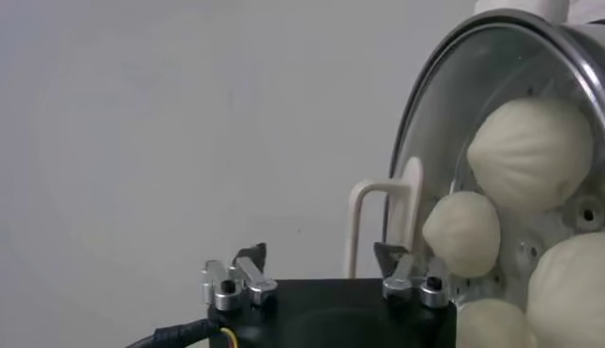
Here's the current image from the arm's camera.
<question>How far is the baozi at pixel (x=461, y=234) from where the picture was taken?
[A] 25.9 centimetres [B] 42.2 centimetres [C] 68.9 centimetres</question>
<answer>[A]</answer>
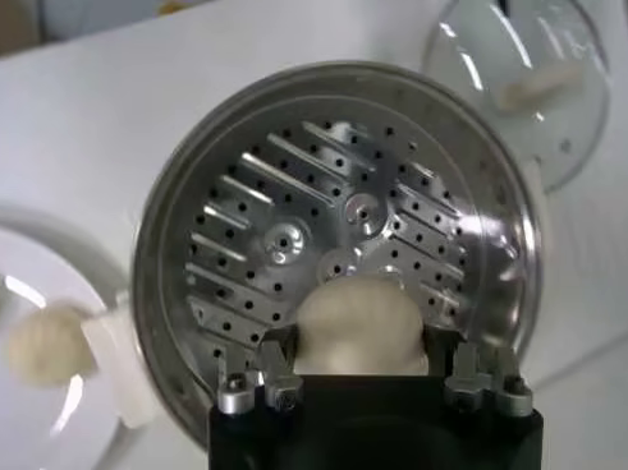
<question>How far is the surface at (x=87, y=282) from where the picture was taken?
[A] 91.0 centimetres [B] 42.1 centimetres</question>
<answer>[B]</answer>
